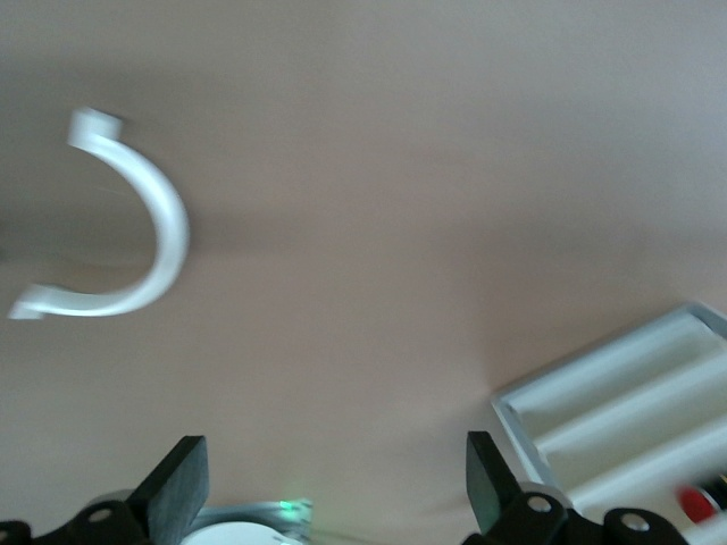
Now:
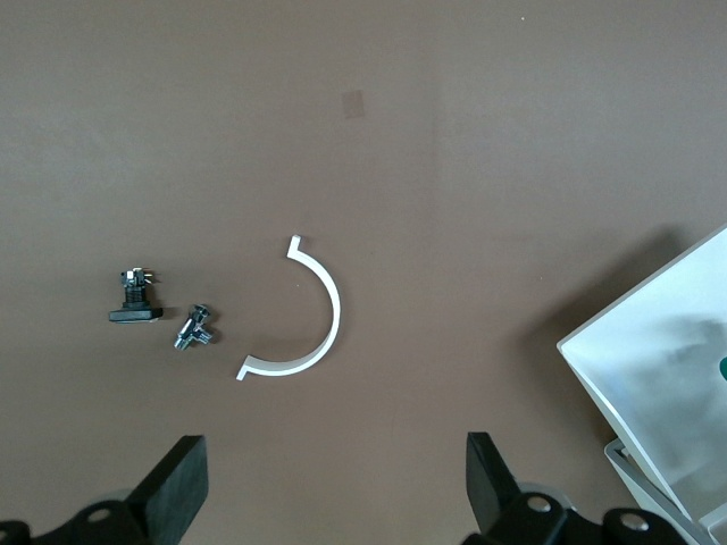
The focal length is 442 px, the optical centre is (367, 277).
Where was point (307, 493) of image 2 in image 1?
[144, 439]
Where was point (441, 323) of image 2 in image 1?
[322, 259]
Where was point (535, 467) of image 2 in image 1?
[414, 415]
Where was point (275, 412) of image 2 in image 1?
[92, 353]
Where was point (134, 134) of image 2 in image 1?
out of view
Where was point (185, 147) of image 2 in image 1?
out of view
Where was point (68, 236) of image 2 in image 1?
out of view
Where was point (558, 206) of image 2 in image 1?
[498, 121]
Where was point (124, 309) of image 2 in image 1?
out of view
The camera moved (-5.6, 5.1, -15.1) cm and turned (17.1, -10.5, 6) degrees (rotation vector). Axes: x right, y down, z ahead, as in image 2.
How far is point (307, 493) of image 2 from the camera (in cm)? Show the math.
Same point in image 1: (144, 439)
Lens distortion: small
With the camera's turn undone = (144, 439) rotated by (-17.1, 10.5, -6) degrees = (236, 615)
Disparity in y = 615 - 493 = 122 px
Pixels from centre = 615 - 277 = 338 px
Depth = (focal length × move down - pixels from centre × move ahead) / disparity = (442 × 5.1 - 338 × (-15.1)) / 122 = (2254.2 - (-5103.8)) / 122 = 7358 / 122 = 60.3 cm
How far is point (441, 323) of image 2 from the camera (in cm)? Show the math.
Same point in image 1: (322, 259)
Lens distortion: small
With the camera's turn undone = (322, 259) rotated by (-17.1, 10.5, -6) degrees = (409, 394)
Disparity in y = 394 - 323 = 71 px
Pixels from centre = 394 - 277 = 117 px
Depth = (focal length × move down - pixels from centre × move ahead) / disparity = (442 × 5.1 - 117 × (-15.1)) / 71 = (2254.2 - (-1766.7)) / 71 = 4020.9 / 71 = 56.6 cm
